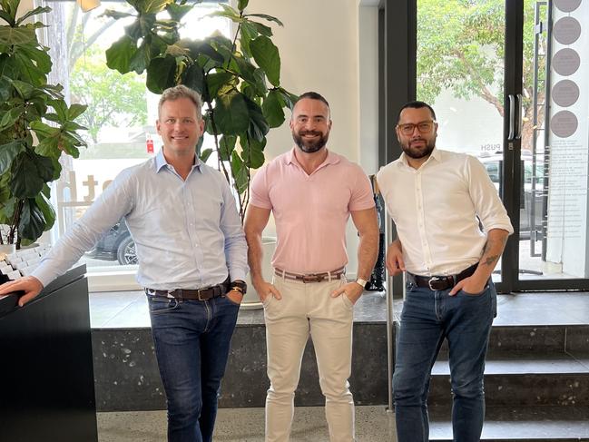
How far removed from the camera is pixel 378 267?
414 cm

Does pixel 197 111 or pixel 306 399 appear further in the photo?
pixel 306 399

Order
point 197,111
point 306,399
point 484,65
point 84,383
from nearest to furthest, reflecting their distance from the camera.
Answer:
point 197,111 < point 84,383 < point 306,399 < point 484,65

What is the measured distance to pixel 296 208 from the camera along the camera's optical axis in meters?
2.27

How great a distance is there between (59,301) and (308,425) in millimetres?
1493

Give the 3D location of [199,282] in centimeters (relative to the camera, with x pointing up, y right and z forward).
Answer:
(-22, -34, 206)

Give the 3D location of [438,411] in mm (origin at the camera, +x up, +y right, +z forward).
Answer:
(-1002, 759, 3053)

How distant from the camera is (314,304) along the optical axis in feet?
7.50

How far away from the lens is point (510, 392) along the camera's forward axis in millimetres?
3088

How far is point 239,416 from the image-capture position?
319cm

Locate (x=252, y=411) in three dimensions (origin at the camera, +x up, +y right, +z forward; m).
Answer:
(-1.06, -0.23, 3.23)

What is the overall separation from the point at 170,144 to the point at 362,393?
1.94m

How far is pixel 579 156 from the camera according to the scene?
413cm

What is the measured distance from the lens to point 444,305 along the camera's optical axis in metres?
2.19

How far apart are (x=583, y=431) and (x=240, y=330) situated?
1793mm

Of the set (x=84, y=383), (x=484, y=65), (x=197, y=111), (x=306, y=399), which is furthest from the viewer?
(x=484, y=65)

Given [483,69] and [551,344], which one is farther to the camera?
[483,69]

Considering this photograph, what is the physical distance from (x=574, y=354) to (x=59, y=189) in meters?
3.83

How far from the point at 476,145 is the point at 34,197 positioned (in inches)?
114

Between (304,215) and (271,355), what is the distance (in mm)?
583

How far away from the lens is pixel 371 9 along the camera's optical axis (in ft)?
14.1

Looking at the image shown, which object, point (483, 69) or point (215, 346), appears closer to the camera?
point (215, 346)

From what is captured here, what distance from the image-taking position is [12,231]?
2953mm
